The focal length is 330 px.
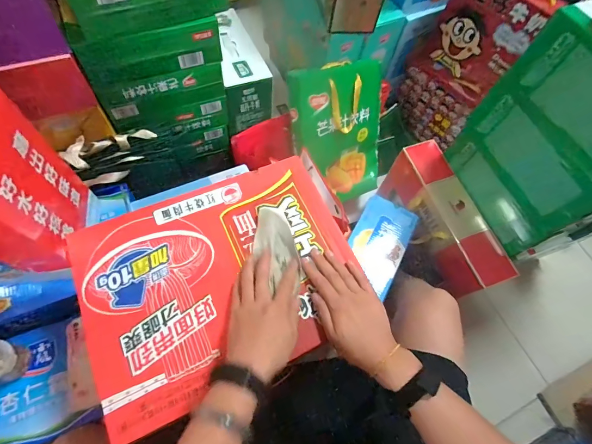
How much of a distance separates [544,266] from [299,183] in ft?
4.046

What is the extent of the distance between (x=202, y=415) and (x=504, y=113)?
79.9 centimetres

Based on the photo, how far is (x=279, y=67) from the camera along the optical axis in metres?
1.207

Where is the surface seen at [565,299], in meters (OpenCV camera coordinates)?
(1.035, 0.298, 1.250)

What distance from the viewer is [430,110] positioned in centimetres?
113.6

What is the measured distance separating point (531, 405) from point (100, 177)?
1.402 meters

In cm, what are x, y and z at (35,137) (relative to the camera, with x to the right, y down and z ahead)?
(-39.1, -12.7, 48.7)

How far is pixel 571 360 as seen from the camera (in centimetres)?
121.2

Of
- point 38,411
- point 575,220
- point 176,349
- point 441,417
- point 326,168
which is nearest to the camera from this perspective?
point 441,417

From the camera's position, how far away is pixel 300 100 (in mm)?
890

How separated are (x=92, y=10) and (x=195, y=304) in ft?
1.631

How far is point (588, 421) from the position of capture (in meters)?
0.930

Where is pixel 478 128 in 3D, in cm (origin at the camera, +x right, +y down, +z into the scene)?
(44.1, -22.6, 78.7)

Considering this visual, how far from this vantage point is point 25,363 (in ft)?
1.943

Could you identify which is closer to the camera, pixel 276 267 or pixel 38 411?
pixel 276 267

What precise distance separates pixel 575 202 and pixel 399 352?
0.538 metres

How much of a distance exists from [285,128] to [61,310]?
716 millimetres

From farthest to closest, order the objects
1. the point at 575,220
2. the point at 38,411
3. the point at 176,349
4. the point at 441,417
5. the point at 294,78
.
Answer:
the point at 294,78
the point at 575,220
the point at 38,411
the point at 176,349
the point at 441,417

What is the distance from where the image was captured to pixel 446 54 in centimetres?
101.6

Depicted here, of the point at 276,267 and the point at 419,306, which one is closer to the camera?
the point at 276,267

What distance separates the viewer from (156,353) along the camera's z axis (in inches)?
16.93

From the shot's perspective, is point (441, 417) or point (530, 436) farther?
point (530, 436)

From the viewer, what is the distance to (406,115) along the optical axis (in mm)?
1181
